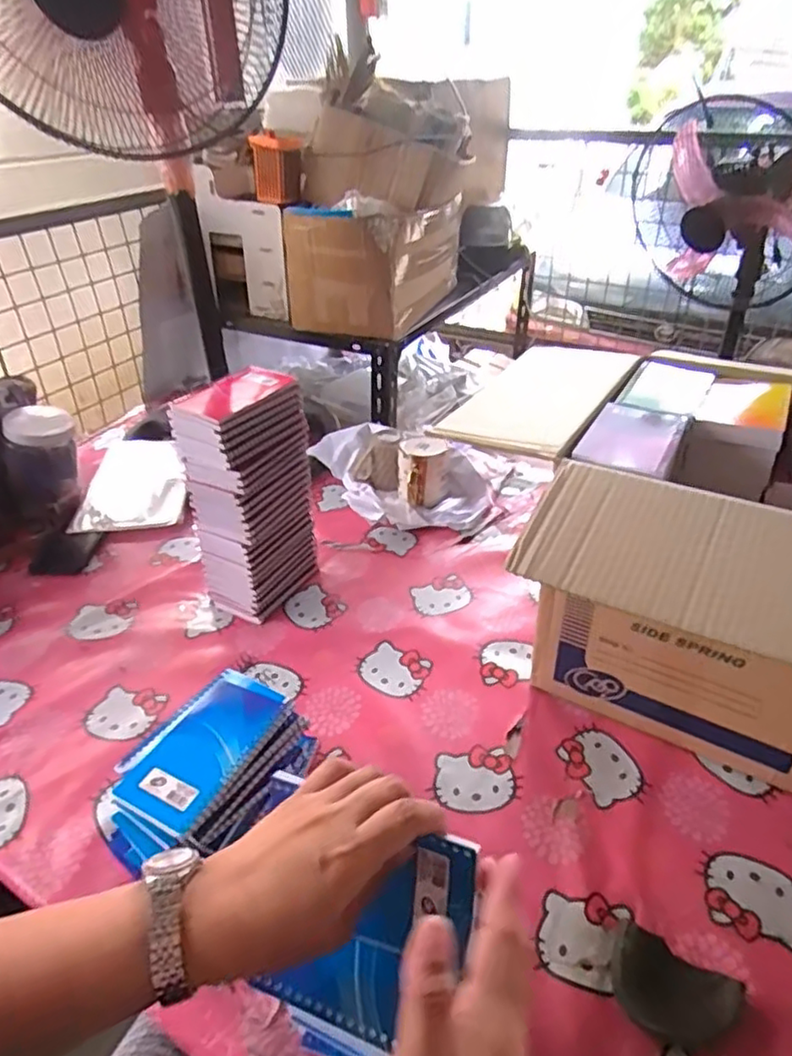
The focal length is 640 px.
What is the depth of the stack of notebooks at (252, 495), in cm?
82.0
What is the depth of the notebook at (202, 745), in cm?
55.2
